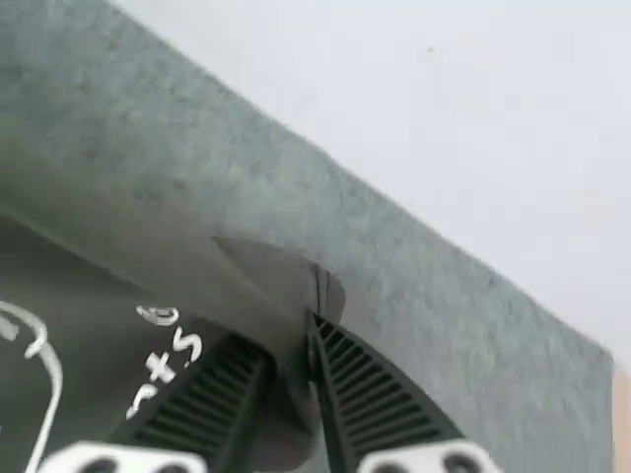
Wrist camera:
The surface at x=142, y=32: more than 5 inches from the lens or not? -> yes
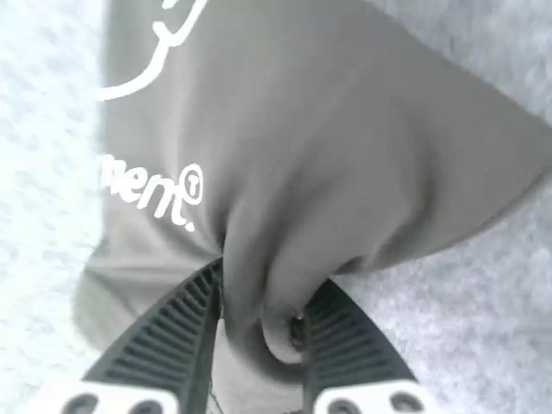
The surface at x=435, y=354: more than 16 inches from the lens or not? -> no
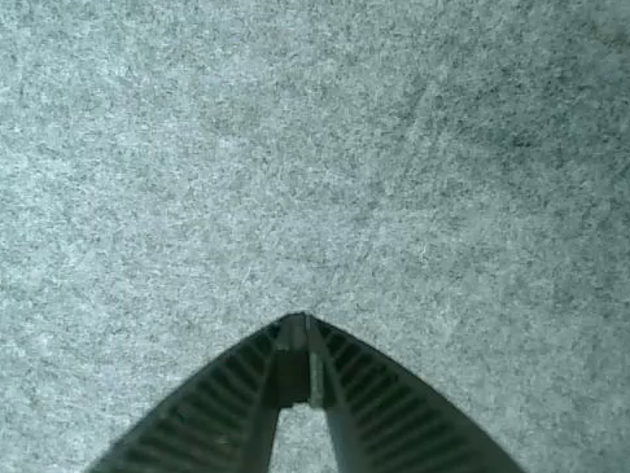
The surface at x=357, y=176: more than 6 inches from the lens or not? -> yes
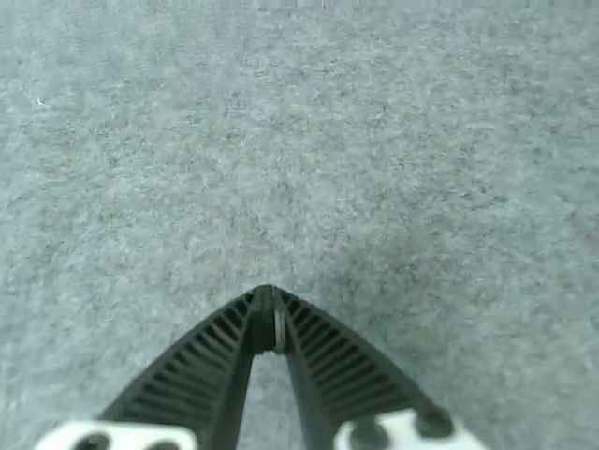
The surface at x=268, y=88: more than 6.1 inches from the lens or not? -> yes
